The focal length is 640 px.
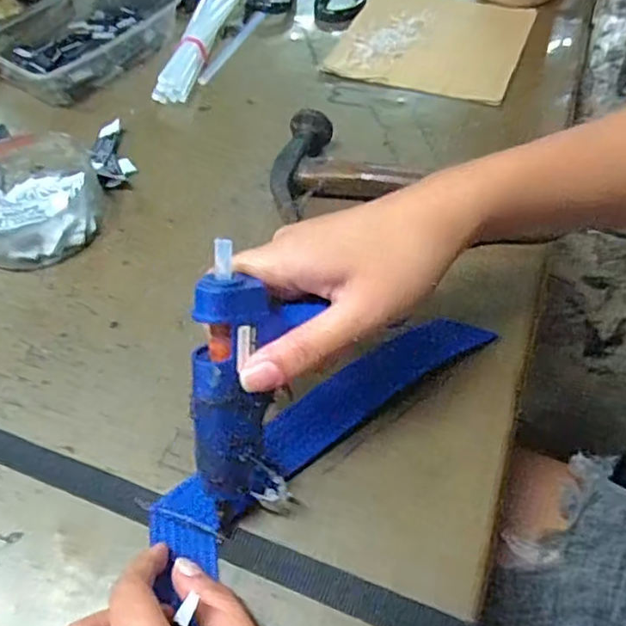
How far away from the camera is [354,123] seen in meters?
0.512

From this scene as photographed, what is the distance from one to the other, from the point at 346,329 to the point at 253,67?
1.301 feet

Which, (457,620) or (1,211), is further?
(1,211)

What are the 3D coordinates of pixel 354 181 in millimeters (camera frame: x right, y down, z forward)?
(29, -91, 442)

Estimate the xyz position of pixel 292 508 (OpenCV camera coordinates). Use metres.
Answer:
(-0.010, 0.096, 0.317)

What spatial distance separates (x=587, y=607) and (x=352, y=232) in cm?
31.2

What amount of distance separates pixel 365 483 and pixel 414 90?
34.8cm

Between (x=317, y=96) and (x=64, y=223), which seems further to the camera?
(x=317, y=96)

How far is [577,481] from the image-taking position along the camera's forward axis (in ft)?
1.590

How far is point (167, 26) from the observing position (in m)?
0.617

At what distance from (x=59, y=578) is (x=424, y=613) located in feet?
0.556

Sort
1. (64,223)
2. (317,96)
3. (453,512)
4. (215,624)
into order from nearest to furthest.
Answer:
(215,624), (453,512), (64,223), (317,96)

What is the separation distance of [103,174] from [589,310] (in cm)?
56.0

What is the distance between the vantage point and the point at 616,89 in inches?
23.51

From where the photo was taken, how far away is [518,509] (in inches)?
18.75

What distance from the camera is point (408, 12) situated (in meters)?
0.611

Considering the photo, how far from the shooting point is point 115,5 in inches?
25.35

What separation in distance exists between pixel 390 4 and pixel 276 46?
12.1cm

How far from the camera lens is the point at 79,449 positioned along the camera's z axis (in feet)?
1.118

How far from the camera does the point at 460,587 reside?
0.294 metres

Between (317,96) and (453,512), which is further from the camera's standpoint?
(317,96)

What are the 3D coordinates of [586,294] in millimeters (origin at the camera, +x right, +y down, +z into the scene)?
(308, -21, 728)

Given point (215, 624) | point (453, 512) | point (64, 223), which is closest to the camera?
point (215, 624)
